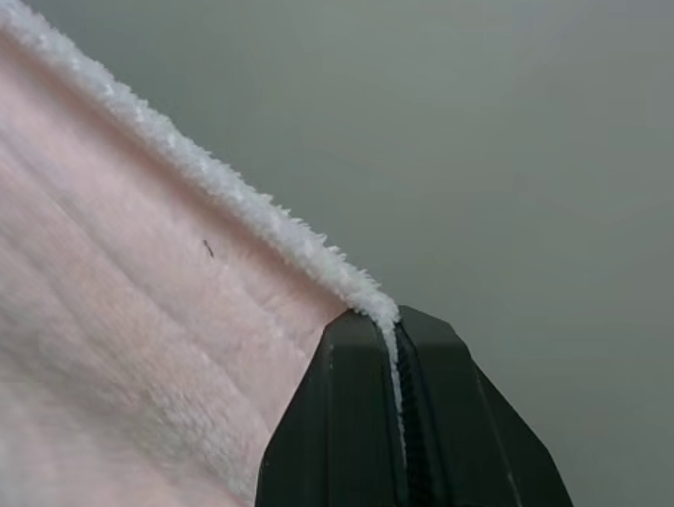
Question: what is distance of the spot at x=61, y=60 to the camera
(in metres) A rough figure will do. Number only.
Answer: 0.10

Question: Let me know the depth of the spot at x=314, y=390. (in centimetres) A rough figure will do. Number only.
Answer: 8

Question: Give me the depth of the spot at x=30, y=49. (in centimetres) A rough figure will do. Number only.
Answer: 10

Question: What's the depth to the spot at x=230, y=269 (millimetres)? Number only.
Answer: 95

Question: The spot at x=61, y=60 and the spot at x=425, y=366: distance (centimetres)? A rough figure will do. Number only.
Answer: 8

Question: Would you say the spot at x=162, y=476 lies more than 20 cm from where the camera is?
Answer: no

